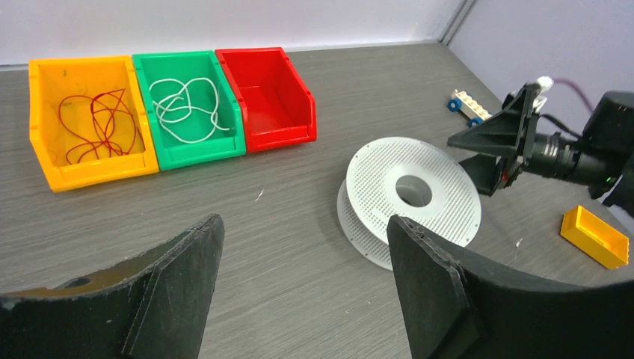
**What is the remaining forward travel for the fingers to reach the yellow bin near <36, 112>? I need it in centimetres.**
Around 22.2 cm forward.

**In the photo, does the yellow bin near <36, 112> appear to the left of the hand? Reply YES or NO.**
YES.

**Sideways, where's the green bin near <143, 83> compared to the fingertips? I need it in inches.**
Roughly 9.3 in to the left.

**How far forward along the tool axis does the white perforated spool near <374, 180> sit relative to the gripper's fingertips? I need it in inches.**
8.5 in ahead.

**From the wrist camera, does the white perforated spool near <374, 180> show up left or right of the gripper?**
Hmm, right.

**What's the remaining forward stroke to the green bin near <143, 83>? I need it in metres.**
Approximately 0.308 m.

